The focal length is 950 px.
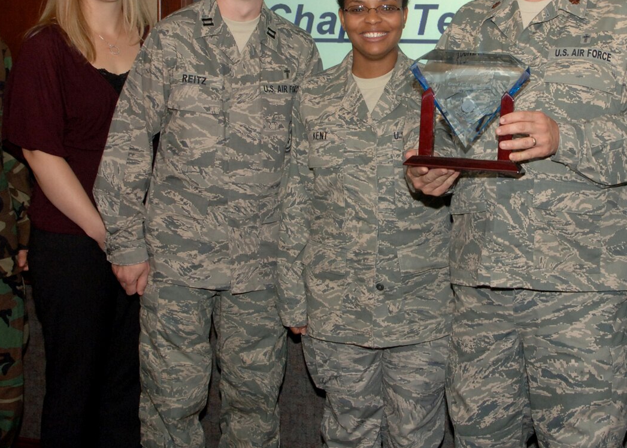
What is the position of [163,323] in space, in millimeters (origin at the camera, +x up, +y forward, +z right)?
(-265, 2590, -398)

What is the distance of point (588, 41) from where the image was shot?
86.2 inches

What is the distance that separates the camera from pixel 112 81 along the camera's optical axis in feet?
9.13

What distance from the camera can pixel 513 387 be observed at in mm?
2320

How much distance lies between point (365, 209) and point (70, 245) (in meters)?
0.88

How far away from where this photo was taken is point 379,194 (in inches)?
95.2

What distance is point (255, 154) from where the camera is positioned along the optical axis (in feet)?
8.40

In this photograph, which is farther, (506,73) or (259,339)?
(259,339)

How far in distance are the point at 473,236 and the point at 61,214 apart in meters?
1.20

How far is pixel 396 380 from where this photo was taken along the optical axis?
2485mm

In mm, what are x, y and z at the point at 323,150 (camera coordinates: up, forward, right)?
(193, 2467, 27)

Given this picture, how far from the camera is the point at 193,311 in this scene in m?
2.59

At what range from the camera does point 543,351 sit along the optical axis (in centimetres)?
224

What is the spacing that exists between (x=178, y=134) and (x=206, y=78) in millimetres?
167

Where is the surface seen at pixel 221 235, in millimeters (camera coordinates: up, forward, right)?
(-28, 2557, -242)

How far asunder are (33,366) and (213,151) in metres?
1.31

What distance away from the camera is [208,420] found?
321 centimetres

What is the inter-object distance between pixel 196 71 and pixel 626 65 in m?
1.12

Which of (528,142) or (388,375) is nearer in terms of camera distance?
(528,142)

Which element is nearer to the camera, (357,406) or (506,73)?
(506,73)

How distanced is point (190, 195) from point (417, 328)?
0.70 m
